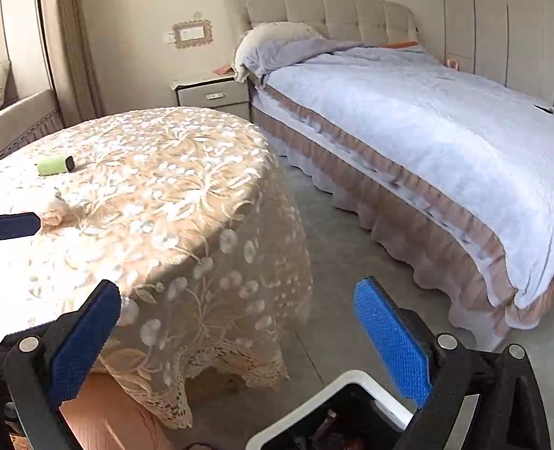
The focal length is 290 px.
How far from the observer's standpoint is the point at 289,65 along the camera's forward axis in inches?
57.47

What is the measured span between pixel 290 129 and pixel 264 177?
3.617 feet

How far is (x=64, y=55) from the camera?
3.372 feet

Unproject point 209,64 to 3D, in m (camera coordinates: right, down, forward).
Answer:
(-0.451, -1.137, 1.792)

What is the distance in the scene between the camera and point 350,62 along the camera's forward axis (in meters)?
1.401

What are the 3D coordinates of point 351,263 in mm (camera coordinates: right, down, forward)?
(248, 127, 936)

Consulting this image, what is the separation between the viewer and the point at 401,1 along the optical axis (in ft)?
6.520

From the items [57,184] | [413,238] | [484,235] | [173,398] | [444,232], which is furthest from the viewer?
[413,238]

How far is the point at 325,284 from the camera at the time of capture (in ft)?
2.863

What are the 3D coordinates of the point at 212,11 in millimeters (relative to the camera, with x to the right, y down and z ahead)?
(-396, -1473, 1576)

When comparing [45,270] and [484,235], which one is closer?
[45,270]

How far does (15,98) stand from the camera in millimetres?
1035

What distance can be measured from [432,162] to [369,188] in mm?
312

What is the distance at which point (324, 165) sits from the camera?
46.80 inches

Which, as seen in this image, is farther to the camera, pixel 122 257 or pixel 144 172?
pixel 144 172

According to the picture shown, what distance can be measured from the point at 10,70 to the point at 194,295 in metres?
1.826

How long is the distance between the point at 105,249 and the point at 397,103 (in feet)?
2.744

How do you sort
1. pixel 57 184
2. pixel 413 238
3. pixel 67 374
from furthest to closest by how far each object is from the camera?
pixel 413 238 > pixel 57 184 > pixel 67 374

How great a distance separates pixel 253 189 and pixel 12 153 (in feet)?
2.416

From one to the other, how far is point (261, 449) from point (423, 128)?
2.485ft

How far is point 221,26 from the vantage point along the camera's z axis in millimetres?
1660

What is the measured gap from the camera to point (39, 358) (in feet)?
0.172

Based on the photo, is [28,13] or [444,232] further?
[28,13]
